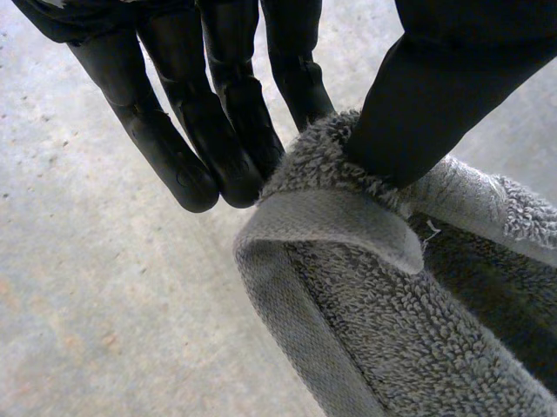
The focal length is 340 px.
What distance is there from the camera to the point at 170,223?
2.380ft

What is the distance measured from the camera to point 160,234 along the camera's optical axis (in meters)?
0.715

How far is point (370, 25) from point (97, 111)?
779 millimetres

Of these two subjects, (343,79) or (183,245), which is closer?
(183,245)

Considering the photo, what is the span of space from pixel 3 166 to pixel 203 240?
16.14 inches

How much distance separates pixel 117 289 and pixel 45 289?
124 millimetres

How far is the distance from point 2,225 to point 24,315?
175 mm

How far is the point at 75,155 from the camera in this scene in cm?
69.8

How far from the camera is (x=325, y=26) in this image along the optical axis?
0.943m

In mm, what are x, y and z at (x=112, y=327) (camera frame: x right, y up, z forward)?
(-323, -227, 657)

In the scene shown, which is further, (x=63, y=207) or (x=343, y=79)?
(x=343, y=79)

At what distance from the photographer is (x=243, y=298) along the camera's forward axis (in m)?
0.744

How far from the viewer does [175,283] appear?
70.6 cm

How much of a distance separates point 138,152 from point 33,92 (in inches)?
9.63

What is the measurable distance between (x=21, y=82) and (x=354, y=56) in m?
0.804

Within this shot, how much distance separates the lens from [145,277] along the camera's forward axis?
691mm

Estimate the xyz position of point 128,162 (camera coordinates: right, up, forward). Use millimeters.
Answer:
(-321, 104, 725)

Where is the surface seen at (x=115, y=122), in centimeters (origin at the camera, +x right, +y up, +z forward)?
(-35.5, 19.2, 73.5)

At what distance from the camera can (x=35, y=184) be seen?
667 millimetres

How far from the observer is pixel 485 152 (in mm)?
944
